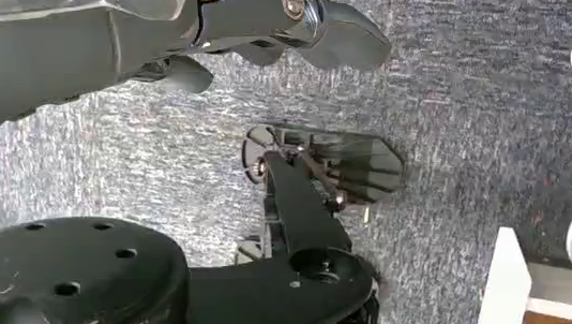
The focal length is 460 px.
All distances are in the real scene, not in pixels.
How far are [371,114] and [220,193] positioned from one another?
0.282m

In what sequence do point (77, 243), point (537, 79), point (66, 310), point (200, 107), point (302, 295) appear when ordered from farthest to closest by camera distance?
point (200, 107) > point (537, 79) > point (302, 295) > point (77, 243) > point (66, 310)

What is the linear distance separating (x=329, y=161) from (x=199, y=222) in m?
0.269

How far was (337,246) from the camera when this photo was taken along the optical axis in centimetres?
32.9

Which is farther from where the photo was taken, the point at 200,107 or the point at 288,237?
the point at 200,107

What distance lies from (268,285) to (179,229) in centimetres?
57.6

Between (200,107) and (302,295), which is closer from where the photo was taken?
(302,295)

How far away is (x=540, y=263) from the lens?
1.932ft

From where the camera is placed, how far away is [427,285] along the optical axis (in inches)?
26.55

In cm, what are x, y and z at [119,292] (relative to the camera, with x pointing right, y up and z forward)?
(-6.3, -4.9, 16.9)

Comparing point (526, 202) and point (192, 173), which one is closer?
point (526, 202)

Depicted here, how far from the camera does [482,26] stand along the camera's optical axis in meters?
0.567

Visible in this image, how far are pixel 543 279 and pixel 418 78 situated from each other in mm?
286

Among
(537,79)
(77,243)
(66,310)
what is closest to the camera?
(66,310)

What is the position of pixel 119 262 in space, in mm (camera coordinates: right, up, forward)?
(-70, -42, 188)

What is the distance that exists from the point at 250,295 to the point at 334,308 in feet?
0.155

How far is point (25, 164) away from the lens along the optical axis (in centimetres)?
89.7

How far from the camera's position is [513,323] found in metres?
0.507

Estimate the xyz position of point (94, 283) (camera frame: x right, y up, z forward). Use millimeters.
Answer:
(-74, -47, 172)

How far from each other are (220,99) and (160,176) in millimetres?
186

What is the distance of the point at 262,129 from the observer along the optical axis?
27.20 inches

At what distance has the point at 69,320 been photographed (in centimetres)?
15.2

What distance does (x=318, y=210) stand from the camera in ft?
1.288
